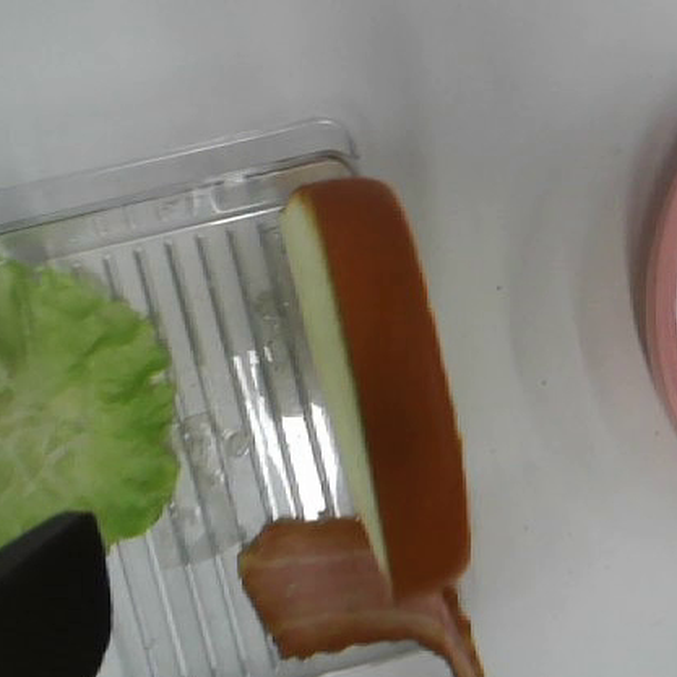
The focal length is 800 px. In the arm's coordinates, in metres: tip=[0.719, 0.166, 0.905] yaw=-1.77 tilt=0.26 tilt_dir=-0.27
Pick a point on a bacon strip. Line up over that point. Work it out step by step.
Bacon strip: at (319, 588)
Spot straight below the gripper: (419, 475)
Offset right in the picture ≈ -0.031 m
Offset up in the picture ≈ -0.072 m
Picture right, in the arm's axes = (cos(yaw), sin(yaw)) = (cos(-1.77), sin(-1.77)) = (-0.198, -0.980)
Picture up, in the arm's axes = (-sin(yaw), cos(yaw)) = (0.980, -0.198)
Move = offset right × picture right + offset up × picture up = -0.031 × (-0.198, -0.980) + (-0.072) × (0.980, -0.198) = (-0.064, 0.045) m
Goal = tip + move = (0.719, 0.166) + (-0.064, 0.045) = (0.655, 0.211) m
Length of the move = √((-0.064)² + 0.045²) = 0.078 m
Already lined up (within 0.02 m)? 0.078 ≥ 0.02, so no
